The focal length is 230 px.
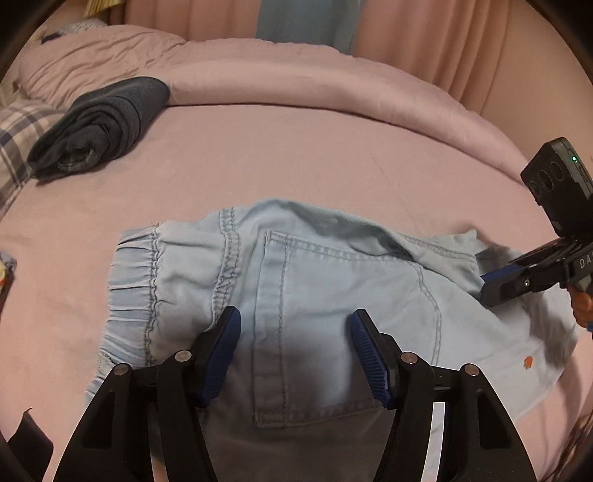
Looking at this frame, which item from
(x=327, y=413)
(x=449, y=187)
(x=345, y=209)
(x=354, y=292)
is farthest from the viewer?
(x=449, y=187)

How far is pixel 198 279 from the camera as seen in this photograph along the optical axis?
11.7 centimetres

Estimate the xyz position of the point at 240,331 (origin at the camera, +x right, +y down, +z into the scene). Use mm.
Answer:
(-28, 38, 106)

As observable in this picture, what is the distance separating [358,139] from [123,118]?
1.072 feet

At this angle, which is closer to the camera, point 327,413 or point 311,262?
point 327,413

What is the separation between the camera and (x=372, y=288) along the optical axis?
13.3 cm

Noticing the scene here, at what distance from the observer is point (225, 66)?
284 millimetres

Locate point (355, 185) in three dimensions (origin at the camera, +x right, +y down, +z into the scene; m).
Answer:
(0.056, -0.064, 0.209)

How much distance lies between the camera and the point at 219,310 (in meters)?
0.11

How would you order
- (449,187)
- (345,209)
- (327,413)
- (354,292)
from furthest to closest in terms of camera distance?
(449,187), (345,209), (354,292), (327,413)

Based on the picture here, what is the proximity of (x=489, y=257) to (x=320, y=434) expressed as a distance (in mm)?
214

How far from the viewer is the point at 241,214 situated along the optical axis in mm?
139

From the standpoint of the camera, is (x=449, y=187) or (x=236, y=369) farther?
(x=449, y=187)

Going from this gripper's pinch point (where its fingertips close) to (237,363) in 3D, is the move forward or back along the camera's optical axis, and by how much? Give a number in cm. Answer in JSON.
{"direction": "back", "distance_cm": 3.0}

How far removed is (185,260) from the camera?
0.12 meters

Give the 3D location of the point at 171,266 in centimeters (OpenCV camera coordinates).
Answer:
(-7.1, 0.8, 11.6)

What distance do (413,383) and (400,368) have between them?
0.035 ft

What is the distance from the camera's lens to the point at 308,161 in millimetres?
225

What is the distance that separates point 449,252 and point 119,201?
28.7cm

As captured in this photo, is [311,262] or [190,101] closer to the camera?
[311,262]

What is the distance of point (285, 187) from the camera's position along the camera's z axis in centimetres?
19.1

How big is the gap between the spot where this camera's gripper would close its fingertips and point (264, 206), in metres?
0.07

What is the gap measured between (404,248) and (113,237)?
0.21 meters

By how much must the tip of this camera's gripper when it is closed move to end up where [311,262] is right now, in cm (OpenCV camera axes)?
(0.8, -2.9, 0.6)

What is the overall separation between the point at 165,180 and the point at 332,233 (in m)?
0.16

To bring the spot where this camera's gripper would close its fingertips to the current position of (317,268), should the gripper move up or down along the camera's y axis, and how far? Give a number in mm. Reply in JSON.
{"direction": "up", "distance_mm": 26}

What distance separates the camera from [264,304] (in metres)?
0.12
